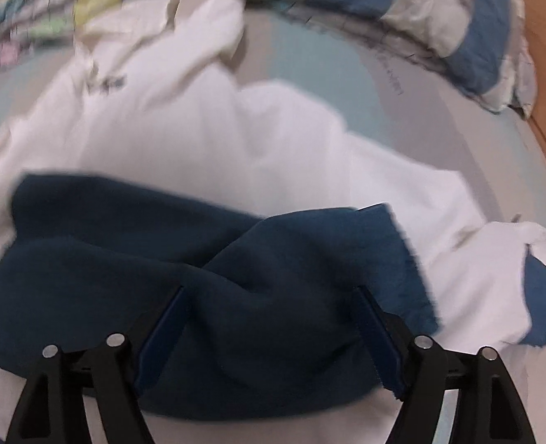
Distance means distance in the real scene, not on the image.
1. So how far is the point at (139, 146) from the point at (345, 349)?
8 in or so.
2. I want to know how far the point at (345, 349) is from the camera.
4 in or so.
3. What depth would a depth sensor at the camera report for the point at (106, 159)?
Roughly 7 in from the viewpoint.
